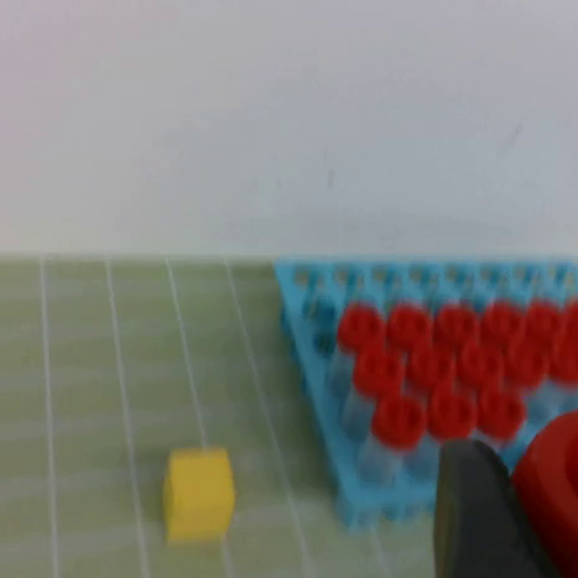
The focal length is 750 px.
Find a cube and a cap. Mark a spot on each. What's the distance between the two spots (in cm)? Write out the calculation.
Cube: at (197, 483), depth ≈ 46.8 cm
Cap: at (399, 417), depth ≈ 42.9 cm
Difference in the image plane ≈ 12.9 cm
Depth difference = 46.8 − 42.9 = 3.9 cm
Total distance = √(difference in the image plane² + depth difference²) = √(12.9² + 3.9²) = 13.5 cm
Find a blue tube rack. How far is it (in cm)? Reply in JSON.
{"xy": [318, 290], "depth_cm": 59.1}
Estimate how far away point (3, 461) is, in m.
0.492
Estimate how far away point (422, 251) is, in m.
0.666
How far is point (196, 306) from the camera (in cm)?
63.6
